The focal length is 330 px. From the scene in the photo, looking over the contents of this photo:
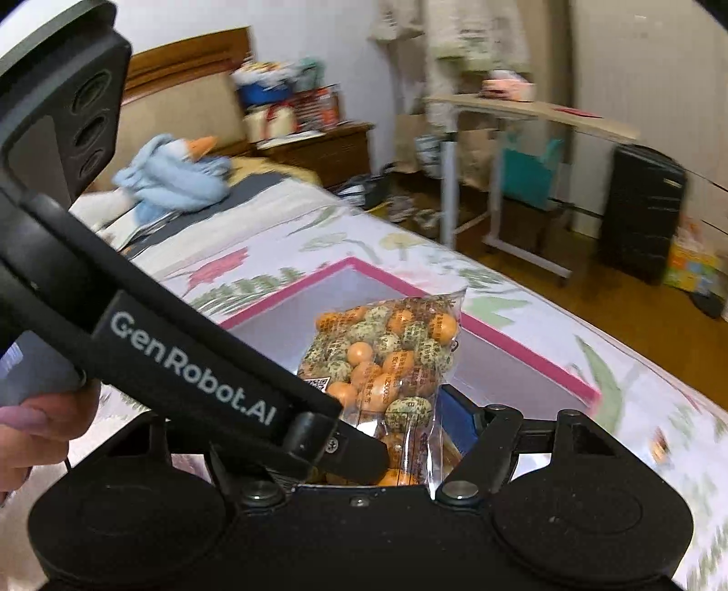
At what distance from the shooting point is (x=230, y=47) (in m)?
1.013

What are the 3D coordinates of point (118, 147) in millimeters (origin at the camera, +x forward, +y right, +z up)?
(889, -871, 607)

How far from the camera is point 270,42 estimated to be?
111.3 centimetres

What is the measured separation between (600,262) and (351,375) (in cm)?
152.0

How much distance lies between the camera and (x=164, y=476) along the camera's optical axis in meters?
0.055

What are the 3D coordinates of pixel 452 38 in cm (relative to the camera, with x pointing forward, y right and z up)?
(93.5, 35.9, 105.4)

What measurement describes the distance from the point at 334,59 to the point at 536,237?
50.58 inches

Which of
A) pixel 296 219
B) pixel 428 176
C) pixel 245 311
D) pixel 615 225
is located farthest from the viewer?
pixel 428 176

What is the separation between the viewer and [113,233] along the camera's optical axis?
0.792 meters

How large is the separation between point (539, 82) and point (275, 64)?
1.211 m

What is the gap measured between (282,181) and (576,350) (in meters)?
0.896

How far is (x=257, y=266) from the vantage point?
0.603 m

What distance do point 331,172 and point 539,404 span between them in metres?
1.210

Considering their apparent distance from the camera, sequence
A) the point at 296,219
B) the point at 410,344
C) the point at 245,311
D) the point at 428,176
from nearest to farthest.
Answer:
1. the point at 410,344
2. the point at 245,311
3. the point at 296,219
4. the point at 428,176

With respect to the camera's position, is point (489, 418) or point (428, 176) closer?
point (489, 418)

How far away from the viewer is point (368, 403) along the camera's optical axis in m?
0.133

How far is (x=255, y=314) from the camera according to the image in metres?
0.328

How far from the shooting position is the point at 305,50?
4.025ft

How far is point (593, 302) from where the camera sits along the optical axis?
103.4cm

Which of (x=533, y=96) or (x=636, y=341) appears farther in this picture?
(x=636, y=341)

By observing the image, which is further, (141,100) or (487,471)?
(141,100)

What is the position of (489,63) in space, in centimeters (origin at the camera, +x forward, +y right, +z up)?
(103.7, 54.3, 103.9)

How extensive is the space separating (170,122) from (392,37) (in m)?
1.147
